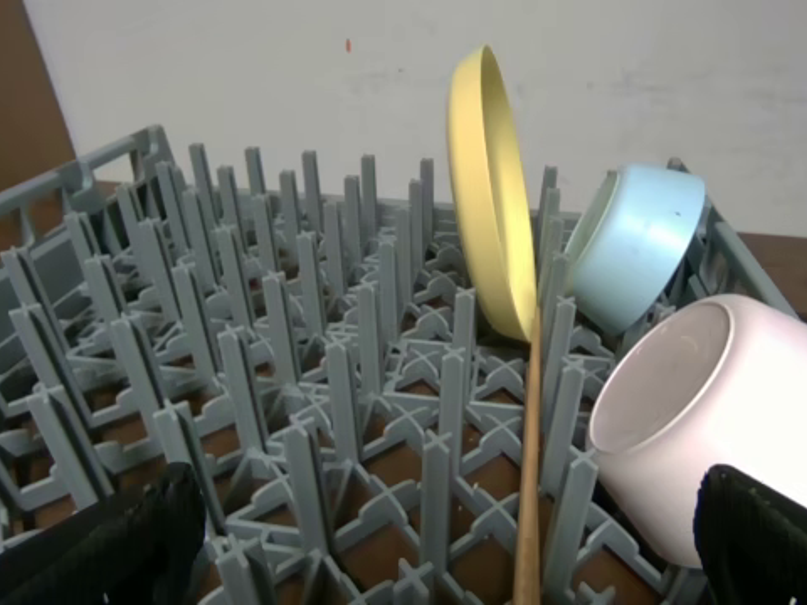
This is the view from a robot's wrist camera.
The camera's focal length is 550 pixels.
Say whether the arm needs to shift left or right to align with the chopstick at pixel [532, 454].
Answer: right
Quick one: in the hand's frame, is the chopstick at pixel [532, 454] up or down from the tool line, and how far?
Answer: 0.115 m down
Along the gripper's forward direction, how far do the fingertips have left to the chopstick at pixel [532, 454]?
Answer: approx. 0.140 m
